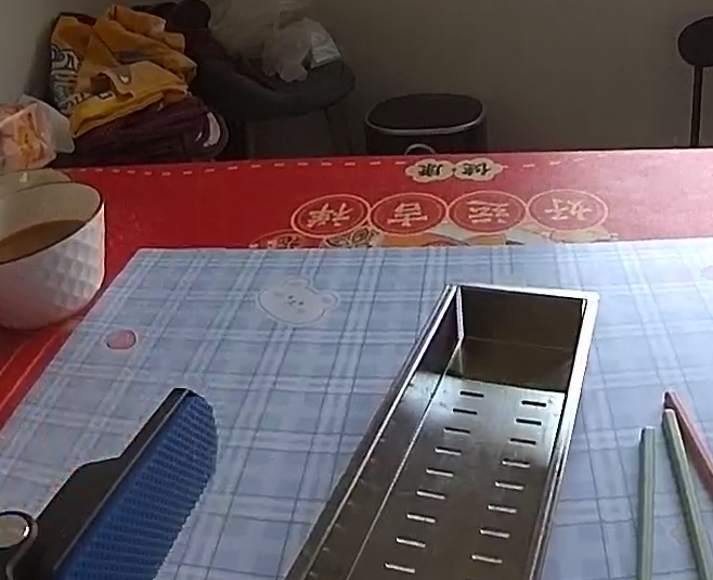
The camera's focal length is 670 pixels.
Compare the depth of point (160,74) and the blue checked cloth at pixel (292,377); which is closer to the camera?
blue checked cloth at pixel (292,377)
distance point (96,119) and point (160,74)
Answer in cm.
15.9
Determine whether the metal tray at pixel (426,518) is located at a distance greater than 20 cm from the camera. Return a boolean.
True
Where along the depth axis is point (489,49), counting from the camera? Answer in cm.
130.6
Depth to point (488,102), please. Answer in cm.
136.4
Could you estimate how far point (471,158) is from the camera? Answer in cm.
70.0
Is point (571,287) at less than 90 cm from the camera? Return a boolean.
True
